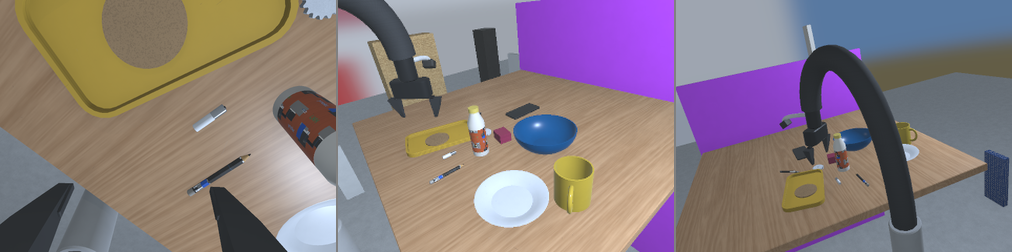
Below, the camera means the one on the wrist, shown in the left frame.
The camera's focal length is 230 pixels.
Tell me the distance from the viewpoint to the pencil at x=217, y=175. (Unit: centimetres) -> 31.6cm
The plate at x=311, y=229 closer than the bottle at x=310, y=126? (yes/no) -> no
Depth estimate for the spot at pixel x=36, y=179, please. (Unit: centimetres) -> 159.5cm
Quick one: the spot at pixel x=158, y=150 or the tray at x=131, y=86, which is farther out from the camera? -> the spot at pixel x=158, y=150
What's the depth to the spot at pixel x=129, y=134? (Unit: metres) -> 0.298m
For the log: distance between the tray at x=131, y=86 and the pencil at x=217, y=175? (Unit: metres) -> 0.168m
